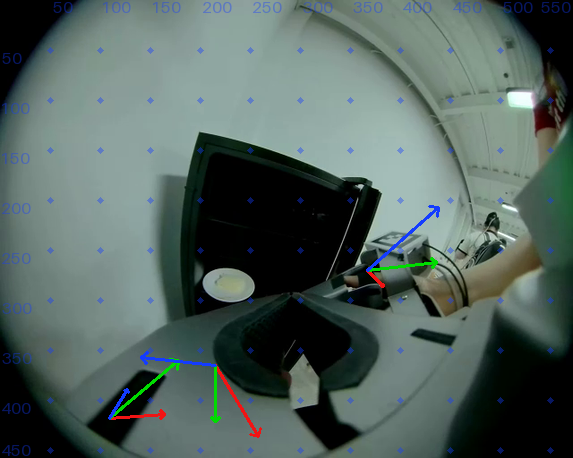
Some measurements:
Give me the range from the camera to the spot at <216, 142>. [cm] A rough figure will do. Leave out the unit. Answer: 21
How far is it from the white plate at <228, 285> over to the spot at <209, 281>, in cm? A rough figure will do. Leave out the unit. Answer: 6
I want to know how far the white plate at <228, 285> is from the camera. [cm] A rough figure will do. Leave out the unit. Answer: 35
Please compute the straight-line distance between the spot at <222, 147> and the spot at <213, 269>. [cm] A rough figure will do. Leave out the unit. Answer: 35
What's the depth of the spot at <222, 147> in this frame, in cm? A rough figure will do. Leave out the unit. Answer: 21
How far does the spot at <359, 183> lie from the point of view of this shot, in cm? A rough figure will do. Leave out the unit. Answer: 28
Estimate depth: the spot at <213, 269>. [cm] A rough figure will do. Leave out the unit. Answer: 39
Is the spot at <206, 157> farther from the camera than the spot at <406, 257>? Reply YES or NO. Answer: YES.
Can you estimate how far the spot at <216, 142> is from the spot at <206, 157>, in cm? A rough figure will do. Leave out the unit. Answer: 3
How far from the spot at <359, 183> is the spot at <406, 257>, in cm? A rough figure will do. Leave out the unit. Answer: 21
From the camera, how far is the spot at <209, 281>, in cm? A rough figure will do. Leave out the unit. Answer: 33
